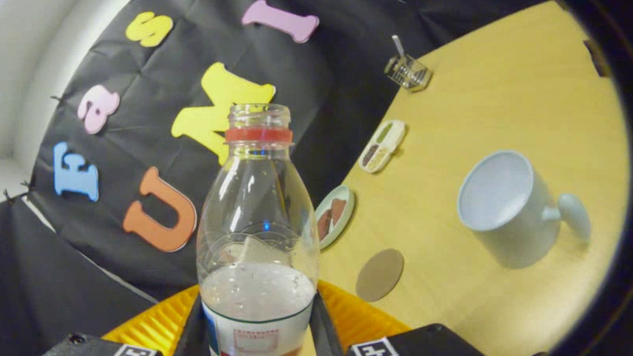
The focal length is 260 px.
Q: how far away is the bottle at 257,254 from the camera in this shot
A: Close to 9.5 centimetres.
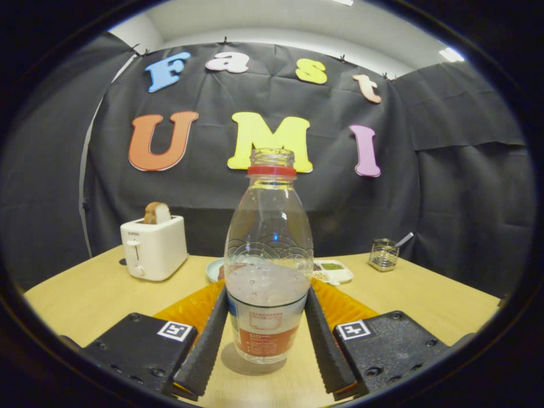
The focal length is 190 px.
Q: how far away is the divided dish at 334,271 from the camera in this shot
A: Close to 50.8 centimetres.
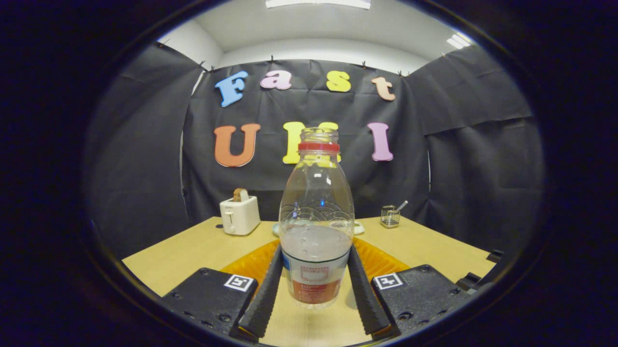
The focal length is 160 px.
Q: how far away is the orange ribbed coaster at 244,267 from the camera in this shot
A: Close to 8.7 centimetres.
